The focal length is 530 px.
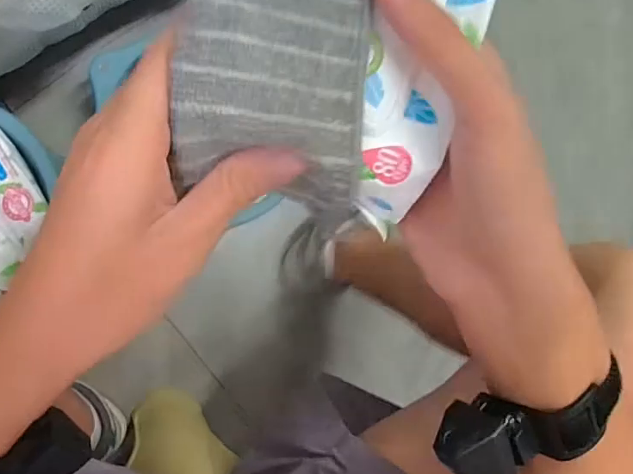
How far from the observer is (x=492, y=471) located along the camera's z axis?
237mm

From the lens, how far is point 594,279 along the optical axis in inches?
12.84

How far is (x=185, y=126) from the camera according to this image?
0.629 feet

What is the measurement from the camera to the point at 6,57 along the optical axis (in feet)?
1.610

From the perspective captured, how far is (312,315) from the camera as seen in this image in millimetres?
764

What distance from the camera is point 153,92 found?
0.612 feet

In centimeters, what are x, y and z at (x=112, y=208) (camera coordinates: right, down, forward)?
(-7.3, -1.2, 18.3)

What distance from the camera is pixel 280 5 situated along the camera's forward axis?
7.13 inches

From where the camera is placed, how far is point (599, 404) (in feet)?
0.753

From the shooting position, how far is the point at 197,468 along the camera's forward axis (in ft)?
1.772
